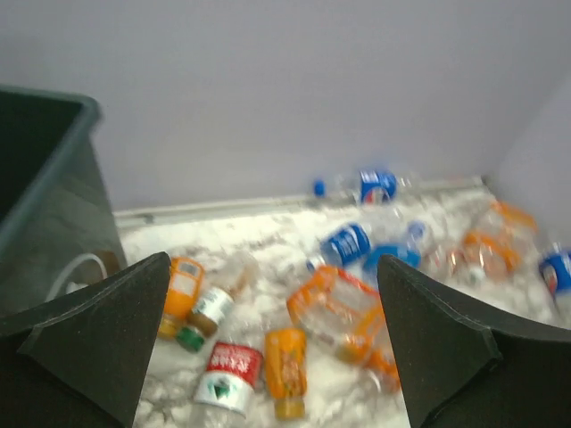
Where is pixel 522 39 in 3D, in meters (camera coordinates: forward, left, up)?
(0.584, -0.395, 0.302)

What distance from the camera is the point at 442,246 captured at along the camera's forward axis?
0.631m

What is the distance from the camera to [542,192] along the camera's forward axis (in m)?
0.745

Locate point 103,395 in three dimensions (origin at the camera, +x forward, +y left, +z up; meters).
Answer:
(0.096, 0.052, -0.049)

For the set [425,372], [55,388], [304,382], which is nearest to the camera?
[55,388]

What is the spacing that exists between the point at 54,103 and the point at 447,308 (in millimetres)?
371

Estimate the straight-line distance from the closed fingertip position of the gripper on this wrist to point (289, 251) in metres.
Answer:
0.506

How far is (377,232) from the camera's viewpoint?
674 millimetres

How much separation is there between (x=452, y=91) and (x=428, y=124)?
0.074 meters

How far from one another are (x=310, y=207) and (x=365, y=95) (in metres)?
0.246

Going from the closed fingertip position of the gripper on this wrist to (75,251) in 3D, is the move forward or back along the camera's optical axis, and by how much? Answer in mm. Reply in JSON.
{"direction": "forward", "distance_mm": 174}

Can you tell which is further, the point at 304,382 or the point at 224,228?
the point at 224,228

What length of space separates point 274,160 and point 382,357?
39.0 centimetres

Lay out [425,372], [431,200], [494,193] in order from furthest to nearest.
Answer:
[494,193]
[431,200]
[425,372]

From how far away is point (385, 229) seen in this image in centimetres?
69.5

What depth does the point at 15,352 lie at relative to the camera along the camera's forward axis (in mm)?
66

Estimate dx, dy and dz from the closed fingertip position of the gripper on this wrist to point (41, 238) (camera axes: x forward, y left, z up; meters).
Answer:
(0.113, 0.181, 0.004)

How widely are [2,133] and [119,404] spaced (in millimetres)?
367

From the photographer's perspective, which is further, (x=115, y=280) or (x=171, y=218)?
(x=171, y=218)

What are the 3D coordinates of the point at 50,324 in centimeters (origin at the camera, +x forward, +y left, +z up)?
(7.7, 5.3, -2.4)

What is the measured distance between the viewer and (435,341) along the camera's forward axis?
0.297 feet

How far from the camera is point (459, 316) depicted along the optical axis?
0.081 metres

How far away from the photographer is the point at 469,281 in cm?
65.3

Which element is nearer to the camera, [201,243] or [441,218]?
[201,243]

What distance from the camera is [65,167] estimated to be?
0.275 metres

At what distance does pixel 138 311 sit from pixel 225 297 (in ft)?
1.382

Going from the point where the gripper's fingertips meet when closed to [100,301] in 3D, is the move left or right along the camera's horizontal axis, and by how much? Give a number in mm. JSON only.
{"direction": "left", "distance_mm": 45}
